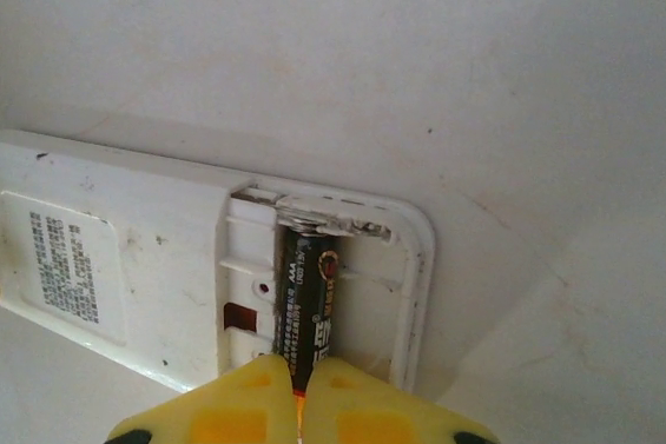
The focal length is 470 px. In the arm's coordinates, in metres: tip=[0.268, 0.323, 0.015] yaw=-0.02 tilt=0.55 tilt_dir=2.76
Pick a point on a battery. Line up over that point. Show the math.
Battery: pixel (307, 299)
Where the gripper would land: (318, 361)
Gap right in the image ≈ 0.005 m, ignoring height (the point only appears left of the landing spot because of the viewpoint)
Gap up in the image ≈ 0.021 m
Image right, in the arm's axes = (cos(yaw), sin(yaw)) = (cos(-0.02), sin(-0.02)) = (1.000, -0.020)
Image up, in the arm's axes = (-sin(yaw), cos(yaw)) = (0.020, 1.000)
Move = gap right × image right + gap up × image up = 0.005 × (1.000, -0.020) + 0.021 × (0.020, 1.000) = (0.005, 0.021) m
Goal = tip + move = (0.268, 0.323) + (0.005, 0.021) = (0.273, 0.344) m
Distance to move = √(0.005² + 0.021²) = 0.022 m
Already lined up (within 0.02 m)? 0.022 ≥ 0.02, so no
